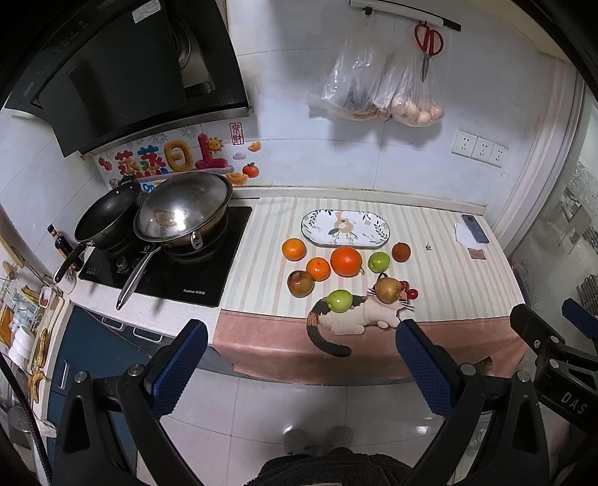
<question>i need the depth for the brown pear at [387, 290]
[millimetres]</question>
<answer>About 515 millimetres.</answer>
<question>Does the spot at pixel [229, 142] appear deeper in the image than the spot at pixel [175, 300]?</question>
<answer>Yes.</answer>
<question>Is a dark red fruit in the frame?</question>
<answer>Yes.</answer>
<question>Measure how far the spot at pixel [365, 316] and the spot at pixel [116, 168] are from each other. [millimetres]</question>
<answer>About 1161 millimetres.</answer>
<question>Which one is more distant from the lens: the cat-shaped mat or the spot at pixel [213, 134]?</question>
<answer>The spot at pixel [213, 134].</answer>
